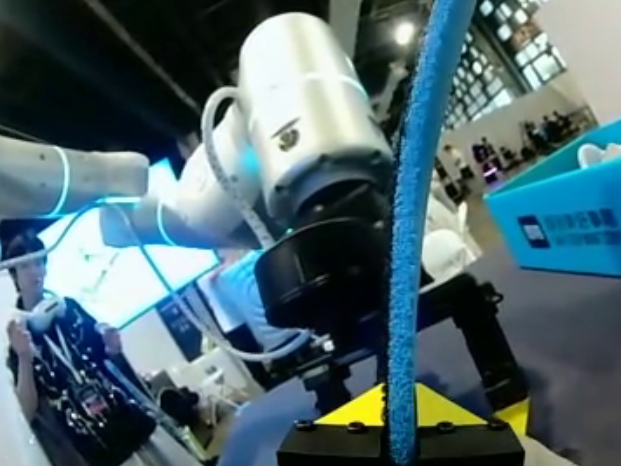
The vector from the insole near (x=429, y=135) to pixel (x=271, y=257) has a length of 109 millimetres.
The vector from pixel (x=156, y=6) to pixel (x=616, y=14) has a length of 6456 millimetres.
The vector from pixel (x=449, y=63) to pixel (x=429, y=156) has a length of 19 millimetres.
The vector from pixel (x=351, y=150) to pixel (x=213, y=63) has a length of 6420 millimetres.
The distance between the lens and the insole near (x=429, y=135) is 68 millimetres.
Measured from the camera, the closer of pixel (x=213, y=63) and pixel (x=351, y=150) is pixel (x=351, y=150).
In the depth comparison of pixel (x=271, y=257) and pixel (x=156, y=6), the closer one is pixel (x=271, y=257).
